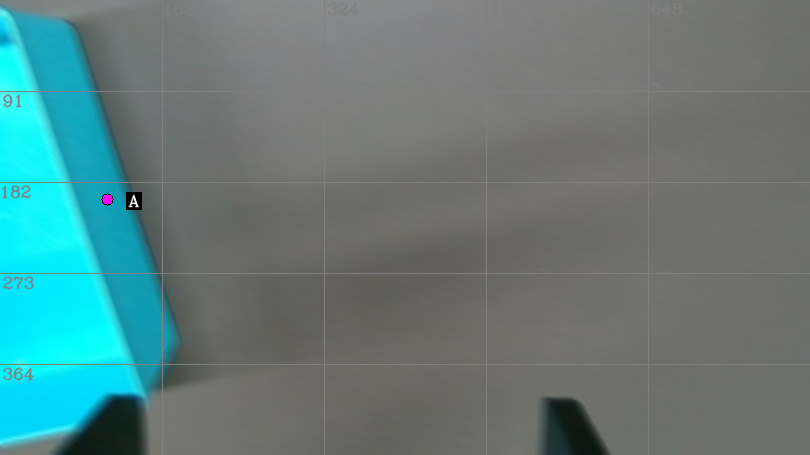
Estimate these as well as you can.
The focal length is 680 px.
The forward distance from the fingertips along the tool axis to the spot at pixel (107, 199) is 37.3 cm.
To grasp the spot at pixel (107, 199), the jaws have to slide left.
